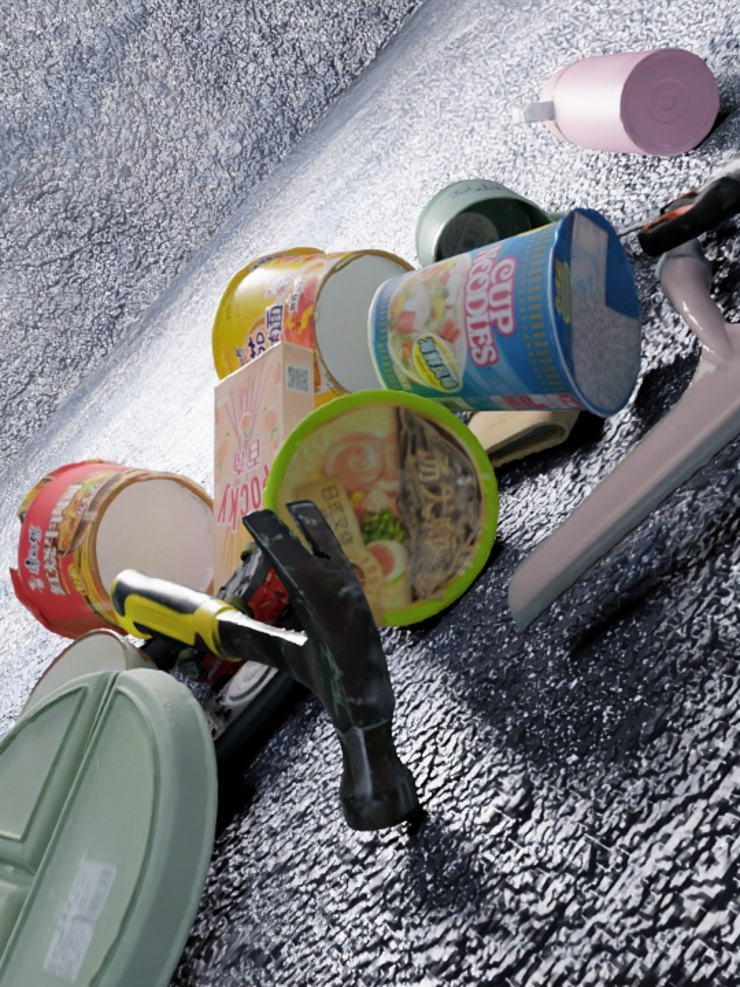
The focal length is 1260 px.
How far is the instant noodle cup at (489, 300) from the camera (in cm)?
61.2
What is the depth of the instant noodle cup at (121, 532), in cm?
89.7
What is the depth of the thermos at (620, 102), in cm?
86.5
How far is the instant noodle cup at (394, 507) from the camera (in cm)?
64.2
